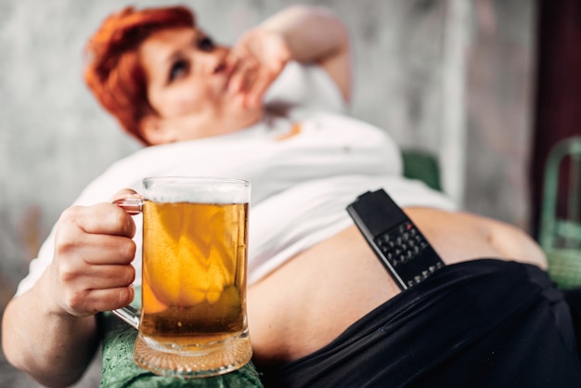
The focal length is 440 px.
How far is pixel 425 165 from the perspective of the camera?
150cm

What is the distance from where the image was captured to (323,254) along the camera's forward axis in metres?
0.74

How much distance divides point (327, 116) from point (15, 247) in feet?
4.00

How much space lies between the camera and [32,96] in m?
1.58

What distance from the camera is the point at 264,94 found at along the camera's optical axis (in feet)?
4.07

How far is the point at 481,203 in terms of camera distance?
2.35 metres

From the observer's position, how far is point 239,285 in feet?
1.58

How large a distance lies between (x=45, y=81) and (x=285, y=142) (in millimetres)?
1124

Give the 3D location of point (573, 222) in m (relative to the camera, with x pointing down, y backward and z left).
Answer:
(0.14, -2.24, -1.42)

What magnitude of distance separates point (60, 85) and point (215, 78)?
0.87 m

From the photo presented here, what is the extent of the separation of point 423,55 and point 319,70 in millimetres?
1052

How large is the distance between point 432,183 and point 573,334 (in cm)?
79

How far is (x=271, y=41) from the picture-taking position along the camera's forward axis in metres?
1.14

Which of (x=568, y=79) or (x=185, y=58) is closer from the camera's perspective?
(x=185, y=58)

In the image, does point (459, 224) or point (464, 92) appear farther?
point (464, 92)

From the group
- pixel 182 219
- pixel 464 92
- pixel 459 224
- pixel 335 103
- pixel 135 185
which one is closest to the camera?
pixel 182 219

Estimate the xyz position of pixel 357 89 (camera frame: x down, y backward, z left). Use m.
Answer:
(-0.50, -2.13, -0.32)

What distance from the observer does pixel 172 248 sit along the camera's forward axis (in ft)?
1.48

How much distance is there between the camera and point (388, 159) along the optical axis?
1064 mm

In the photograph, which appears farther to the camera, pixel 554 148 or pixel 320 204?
pixel 554 148

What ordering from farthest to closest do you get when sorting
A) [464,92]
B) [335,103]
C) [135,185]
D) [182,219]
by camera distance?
[464,92]
[335,103]
[135,185]
[182,219]

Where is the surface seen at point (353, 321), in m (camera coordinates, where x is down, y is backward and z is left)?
(0.20, -0.68, -0.10)

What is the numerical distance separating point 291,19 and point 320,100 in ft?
0.81
